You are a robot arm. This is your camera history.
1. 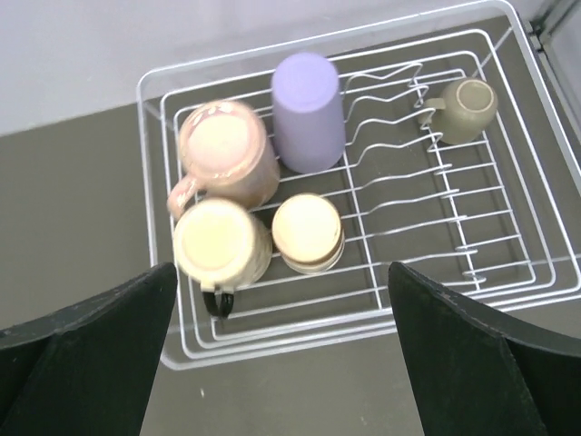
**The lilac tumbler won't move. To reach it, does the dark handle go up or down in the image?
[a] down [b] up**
[b]

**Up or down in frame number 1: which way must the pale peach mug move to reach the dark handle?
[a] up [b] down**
[b]

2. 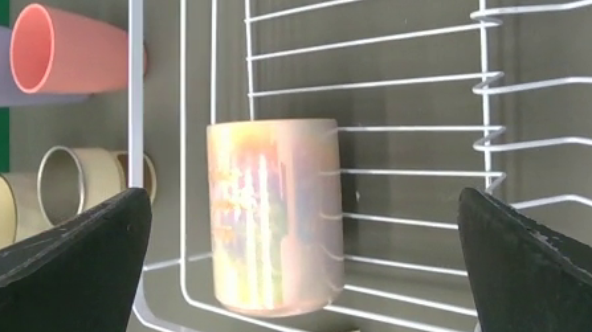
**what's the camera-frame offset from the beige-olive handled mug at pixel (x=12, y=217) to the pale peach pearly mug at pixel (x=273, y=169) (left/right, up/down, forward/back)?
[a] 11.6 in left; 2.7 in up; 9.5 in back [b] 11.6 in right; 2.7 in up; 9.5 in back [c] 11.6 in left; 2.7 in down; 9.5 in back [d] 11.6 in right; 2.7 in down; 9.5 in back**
[b]

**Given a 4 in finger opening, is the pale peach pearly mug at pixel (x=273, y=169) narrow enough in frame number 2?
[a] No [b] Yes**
[b]

